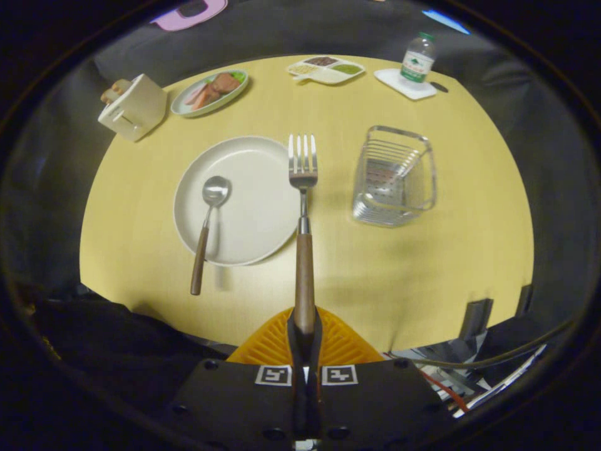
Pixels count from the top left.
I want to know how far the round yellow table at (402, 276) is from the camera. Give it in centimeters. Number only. 25.4
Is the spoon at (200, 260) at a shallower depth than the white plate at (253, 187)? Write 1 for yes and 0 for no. 1
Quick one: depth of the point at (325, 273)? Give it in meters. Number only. 0.267
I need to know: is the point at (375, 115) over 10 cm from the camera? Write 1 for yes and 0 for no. 1
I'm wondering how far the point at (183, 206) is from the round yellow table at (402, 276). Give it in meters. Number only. 0.361
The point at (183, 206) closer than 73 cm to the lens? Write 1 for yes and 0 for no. 1
